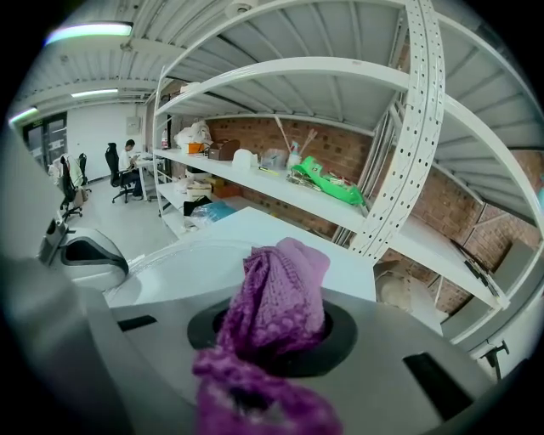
In terms of distance from the camera, does pixel <221, 292> exceed pixel <265, 221>? (yes/no)
No.
Judging from the image, how far is pixel <337, 135> from pixel <221, 292> (cm)?
106.1 cm.
Is distance camera to pixel <219, 221> smaller than 40 cm? (yes/no)
Yes.
From the camera, how far is pixel <365, 154> (cm)?
71.8 cm.
From where this photo was taken, how far away is pixel <228, 180> (cm)?
140.7 cm.
pixel <337, 135> or pixel <208, 244> nearer to camera
Pixel <208, 244>.
what is distance between pixel <219, 221> and pixel <365, 154>
Answer in cm.
98.4 cm.
